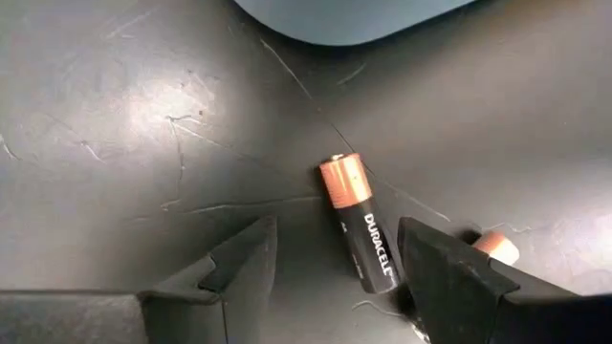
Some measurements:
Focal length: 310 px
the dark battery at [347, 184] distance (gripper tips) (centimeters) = 1.6
